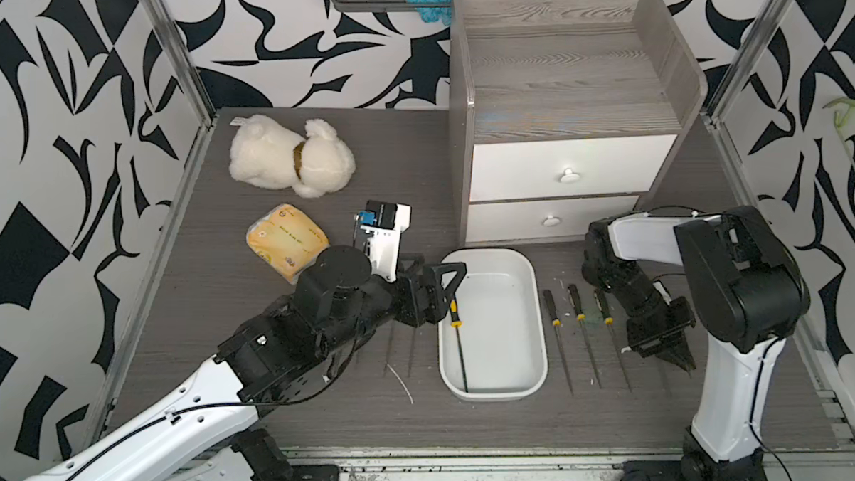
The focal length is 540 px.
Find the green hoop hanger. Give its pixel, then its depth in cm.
(845, 105), 85.5 cm
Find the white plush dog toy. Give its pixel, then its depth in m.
(264, 154), 0.999 m
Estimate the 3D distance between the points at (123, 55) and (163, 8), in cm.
14.4
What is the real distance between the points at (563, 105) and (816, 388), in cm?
61.6
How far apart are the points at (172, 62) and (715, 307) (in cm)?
107.0
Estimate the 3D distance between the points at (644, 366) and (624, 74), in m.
0.471
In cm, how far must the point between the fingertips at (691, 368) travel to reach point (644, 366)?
7.0
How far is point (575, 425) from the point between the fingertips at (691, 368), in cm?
20.1
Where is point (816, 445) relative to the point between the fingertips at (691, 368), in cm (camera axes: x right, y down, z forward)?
17.2, 10.2, -3.2
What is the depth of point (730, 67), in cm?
118.3
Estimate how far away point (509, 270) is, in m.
0.936
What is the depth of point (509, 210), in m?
0.920
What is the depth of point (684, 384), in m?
0.858
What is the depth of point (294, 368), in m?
0.514
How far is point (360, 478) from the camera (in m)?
0.765
